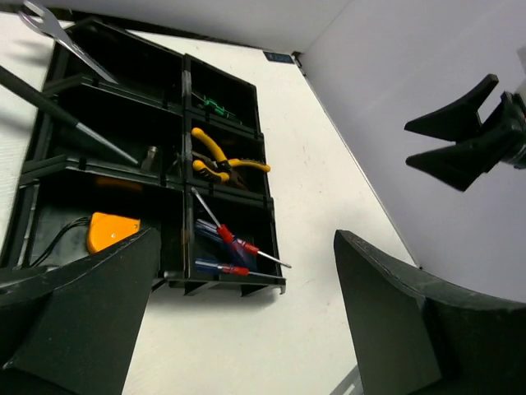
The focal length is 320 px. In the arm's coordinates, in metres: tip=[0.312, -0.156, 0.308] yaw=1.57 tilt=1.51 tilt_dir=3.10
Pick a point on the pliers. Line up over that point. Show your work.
Pliers: pixel (219, 172)
Going straight down, the gripper lands at: (106, 344)
Gap right in the image ≈ 0.088 m
Gap up in the image ≈ 0.246 m
Image right, in the arm's axes = (cos(yaw), sin(yaw)) = (cos(1.57), sin(1.57)) = (0.001, 1.000)
Image up, in the arm's axes = (-sin(yaw), cos(yaw)) = (-1.000, 0.001)
Move = gap right × image right + gap up × image up = 0.088 × (0.001, 1.000) + 0.246 × (-1.000, 0.001) = (-0.246, 0.088) m
New position = tip + move = (0.312, -0.156) + (-0.246, 0.088) = (0.066, -0.068) m
Distance to move = √((-0.246)² + 0.088²) = 0.261 m
Lined up already (within 0.02 m)? 0.261 ≥ 0.02, so no
